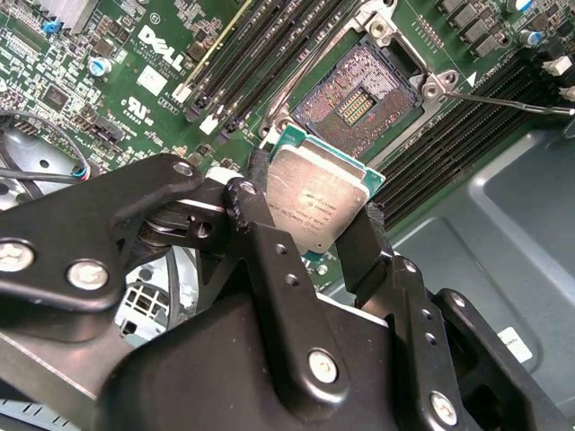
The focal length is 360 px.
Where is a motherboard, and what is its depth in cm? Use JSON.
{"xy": [202, 81], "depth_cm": 19.4}
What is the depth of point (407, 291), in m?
0.10
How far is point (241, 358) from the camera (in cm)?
6.5
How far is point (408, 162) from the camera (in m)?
0.23
